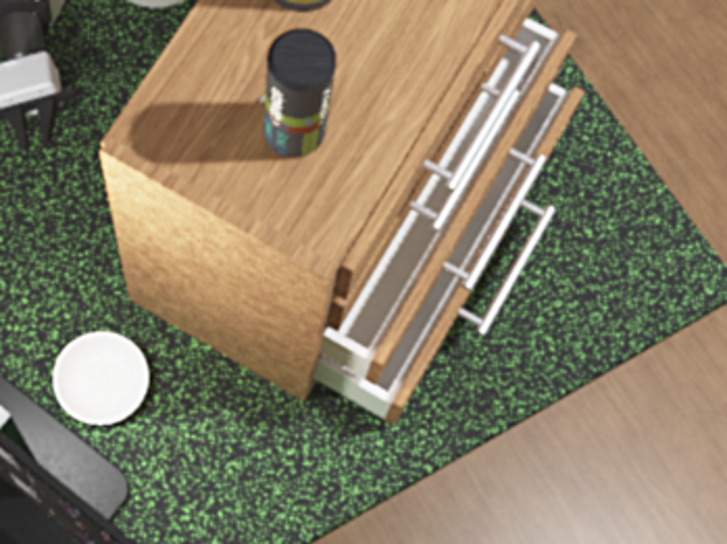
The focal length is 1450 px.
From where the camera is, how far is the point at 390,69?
125.5cm

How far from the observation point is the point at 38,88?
154.7cm

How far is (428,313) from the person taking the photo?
1590 millimetres

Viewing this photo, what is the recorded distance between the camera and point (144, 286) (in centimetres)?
150.3

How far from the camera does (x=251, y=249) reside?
1.223m

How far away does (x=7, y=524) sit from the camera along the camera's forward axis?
1.480 m

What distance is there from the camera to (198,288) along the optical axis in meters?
1.405

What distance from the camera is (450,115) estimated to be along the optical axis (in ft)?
4.226

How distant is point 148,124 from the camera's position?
1219 mm
